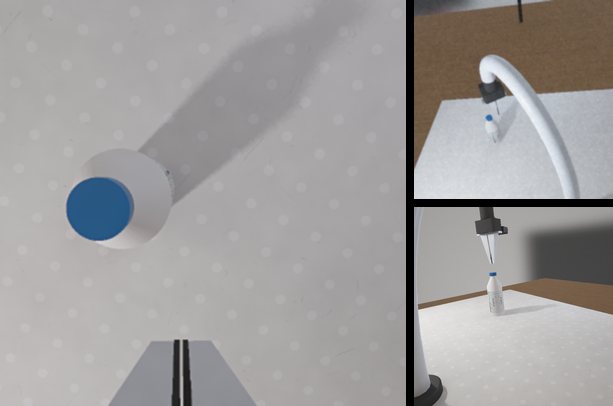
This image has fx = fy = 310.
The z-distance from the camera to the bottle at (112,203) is 14.3 cm.
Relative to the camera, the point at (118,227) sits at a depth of 14.4 cm.
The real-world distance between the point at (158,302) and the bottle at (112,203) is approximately 22.7 cm.
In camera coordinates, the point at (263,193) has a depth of 33.9 cm.
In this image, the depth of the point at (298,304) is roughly 35.3 cm.
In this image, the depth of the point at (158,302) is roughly 34.1 cm.
